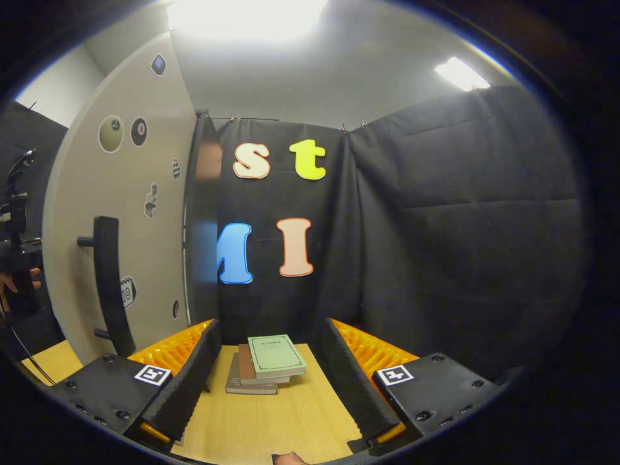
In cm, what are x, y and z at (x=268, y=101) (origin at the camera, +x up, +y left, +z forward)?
(96.4, 22.0, 106.5)

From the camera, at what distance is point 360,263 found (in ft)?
3.10

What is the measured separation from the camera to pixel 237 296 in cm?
83.8

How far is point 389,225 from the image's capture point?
830 mm

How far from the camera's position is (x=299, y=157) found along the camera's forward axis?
102.3cm

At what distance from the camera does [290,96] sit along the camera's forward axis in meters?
1.12

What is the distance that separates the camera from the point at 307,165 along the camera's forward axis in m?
1.03

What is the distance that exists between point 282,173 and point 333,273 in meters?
0.61

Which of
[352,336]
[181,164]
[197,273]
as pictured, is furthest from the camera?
[197,273]

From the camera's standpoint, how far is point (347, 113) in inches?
47.80

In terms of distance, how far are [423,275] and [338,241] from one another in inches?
17.63

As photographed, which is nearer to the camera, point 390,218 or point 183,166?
point 183,166

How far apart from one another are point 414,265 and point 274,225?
0.64 metres

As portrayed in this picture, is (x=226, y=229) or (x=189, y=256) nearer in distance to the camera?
(x=189, y=256)

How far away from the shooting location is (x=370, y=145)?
0.93m

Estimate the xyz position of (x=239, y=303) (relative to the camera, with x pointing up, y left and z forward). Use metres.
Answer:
(-0.367, 0.308, 0.836)

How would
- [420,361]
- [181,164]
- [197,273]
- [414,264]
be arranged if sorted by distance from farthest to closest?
1. [414,264]
2. [197,273]
3. [181,164]
4. [420,361]

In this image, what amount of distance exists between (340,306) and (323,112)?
1337 mm

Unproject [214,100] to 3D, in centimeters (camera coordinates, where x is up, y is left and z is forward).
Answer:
(98.2, 55.5, 96.4)

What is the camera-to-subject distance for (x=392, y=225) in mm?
817

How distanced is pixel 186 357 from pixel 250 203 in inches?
34.78

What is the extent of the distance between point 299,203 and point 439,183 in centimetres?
64.2

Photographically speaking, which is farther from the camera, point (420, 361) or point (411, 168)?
point (411, 168)
